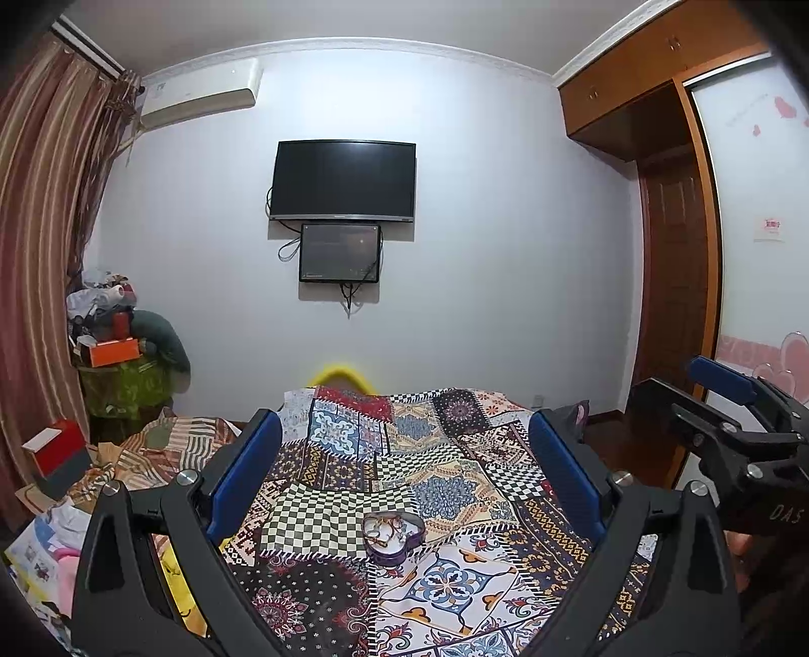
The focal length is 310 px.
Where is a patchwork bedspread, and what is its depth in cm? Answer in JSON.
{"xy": [445, 485], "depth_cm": 56.1}
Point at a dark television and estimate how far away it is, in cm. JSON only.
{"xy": [344, 179], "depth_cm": 142.4}
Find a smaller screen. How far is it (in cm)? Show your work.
Pixel: (340, 252)
Endpoints: (299, 254), (381, 256)
Size in pixels = √((381 - 299)² + (256 - 254)²) = 82 px
Actual size ≈ 40.7 cm
Depth = focal length × actual size / size in pixels = 310 × 40.7 / 82 = 153.9 cm
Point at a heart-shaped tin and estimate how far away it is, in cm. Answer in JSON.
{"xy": [394, 535], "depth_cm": 41.0}
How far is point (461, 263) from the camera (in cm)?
165.0
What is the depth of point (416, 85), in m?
1.454
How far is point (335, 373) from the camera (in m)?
1.599
